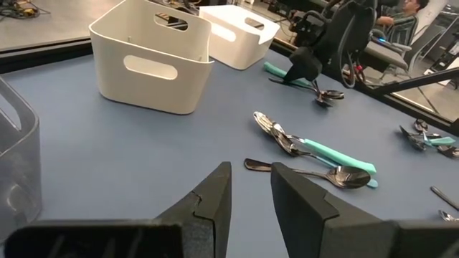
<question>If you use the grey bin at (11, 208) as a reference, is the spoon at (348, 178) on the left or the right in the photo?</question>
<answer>Right</answer>
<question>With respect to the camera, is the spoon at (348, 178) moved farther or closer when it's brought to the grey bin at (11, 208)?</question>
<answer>Closer</answer>
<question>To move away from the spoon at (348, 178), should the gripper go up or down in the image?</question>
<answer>Up</answer>
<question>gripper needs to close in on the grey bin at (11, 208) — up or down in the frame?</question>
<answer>Down</answer>
